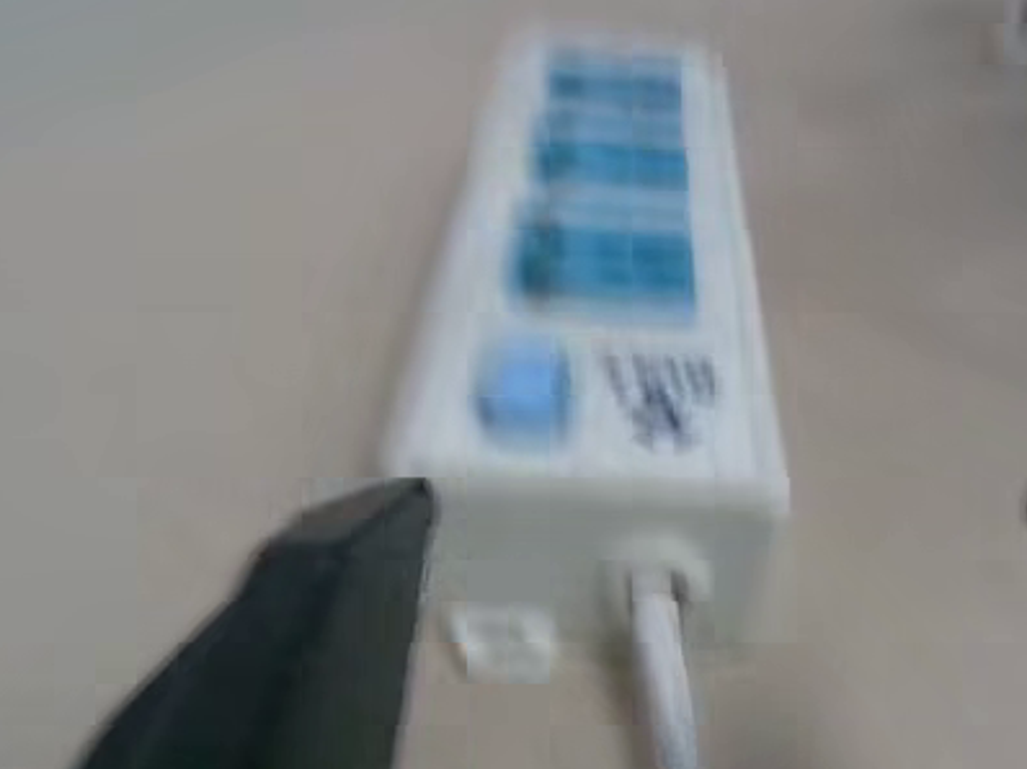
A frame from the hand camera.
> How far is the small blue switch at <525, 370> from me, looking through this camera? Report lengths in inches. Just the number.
6.1
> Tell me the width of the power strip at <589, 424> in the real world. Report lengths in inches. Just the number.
2.4
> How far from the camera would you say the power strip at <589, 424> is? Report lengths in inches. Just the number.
6.0
